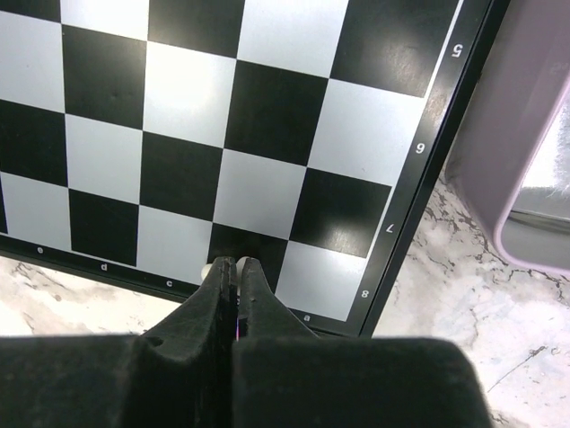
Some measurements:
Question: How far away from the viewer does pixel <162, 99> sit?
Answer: 5.4 in

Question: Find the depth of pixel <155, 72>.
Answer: 5.3 in

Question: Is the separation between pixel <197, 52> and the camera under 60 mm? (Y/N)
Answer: N

